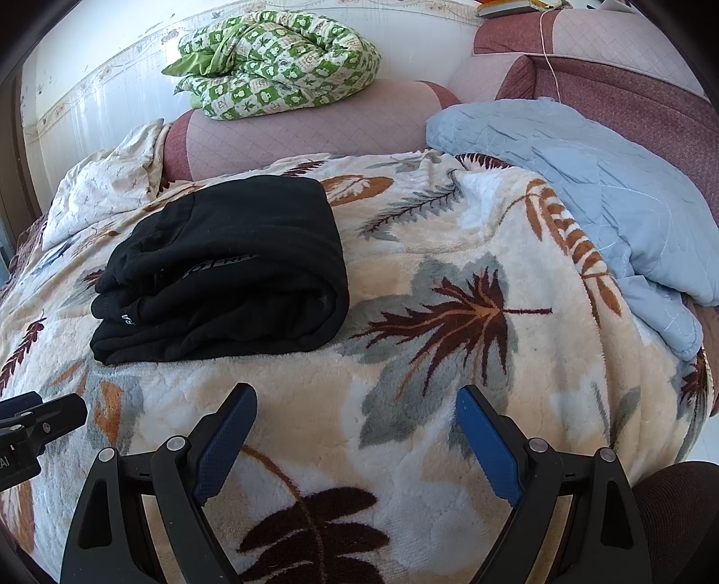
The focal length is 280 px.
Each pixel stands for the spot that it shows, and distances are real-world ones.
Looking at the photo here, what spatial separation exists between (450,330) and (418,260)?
0.073 meters

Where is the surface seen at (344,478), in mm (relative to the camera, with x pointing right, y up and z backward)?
(-4, -68, -95)

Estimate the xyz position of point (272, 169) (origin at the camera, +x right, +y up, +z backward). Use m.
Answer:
(-0.159, 0.270, -0.467)

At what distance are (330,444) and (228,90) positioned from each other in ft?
2.143

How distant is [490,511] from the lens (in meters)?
0.079

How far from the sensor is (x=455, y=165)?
358 mm

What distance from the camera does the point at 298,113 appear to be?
486 millimetres

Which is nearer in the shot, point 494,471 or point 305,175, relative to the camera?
point 494,471

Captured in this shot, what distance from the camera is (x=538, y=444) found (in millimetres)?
66

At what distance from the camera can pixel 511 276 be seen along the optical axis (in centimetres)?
18.4

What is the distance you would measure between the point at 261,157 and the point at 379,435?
61.9 cm

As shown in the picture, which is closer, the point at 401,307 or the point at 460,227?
the point at 401,307

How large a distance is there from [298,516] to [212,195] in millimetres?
230

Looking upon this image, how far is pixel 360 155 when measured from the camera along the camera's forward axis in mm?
562

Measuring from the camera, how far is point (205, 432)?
0.074 metres

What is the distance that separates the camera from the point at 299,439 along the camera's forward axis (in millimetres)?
108

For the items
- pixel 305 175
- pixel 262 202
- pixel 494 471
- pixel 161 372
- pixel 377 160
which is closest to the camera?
pixel 494 471
